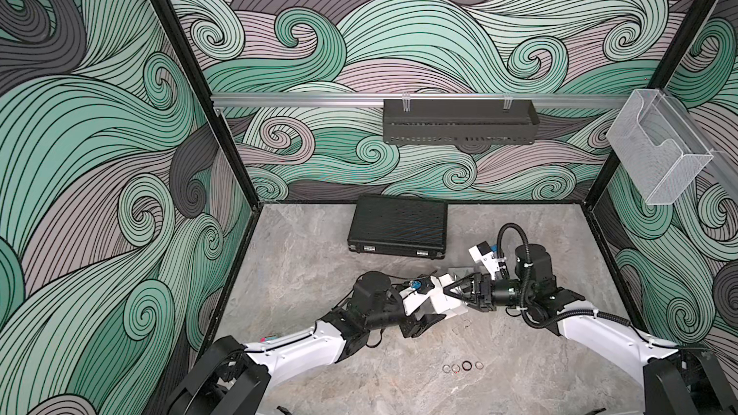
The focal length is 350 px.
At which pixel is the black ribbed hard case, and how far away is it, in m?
(394, 231), 1.125 m
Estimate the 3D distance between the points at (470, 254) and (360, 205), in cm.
50.0
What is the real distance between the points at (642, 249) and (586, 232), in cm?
17.7
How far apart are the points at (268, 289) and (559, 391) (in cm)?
81.1
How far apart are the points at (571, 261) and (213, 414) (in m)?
1.000
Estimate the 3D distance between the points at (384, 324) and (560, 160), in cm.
83.8
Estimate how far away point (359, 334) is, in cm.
65.7
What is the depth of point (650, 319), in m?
0.979
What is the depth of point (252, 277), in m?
1.043
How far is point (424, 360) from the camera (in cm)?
88.4
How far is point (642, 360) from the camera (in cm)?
46.6
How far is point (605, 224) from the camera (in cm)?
120.2
